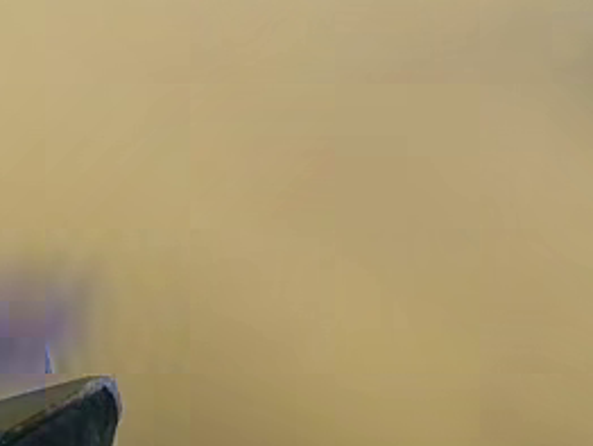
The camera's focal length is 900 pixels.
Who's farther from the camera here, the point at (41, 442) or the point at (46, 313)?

the point at (46, 313)

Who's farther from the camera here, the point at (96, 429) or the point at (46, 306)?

the point at (46, 306)

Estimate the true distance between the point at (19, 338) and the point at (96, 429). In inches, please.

2.4 inches

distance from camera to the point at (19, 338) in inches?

5.9 inches

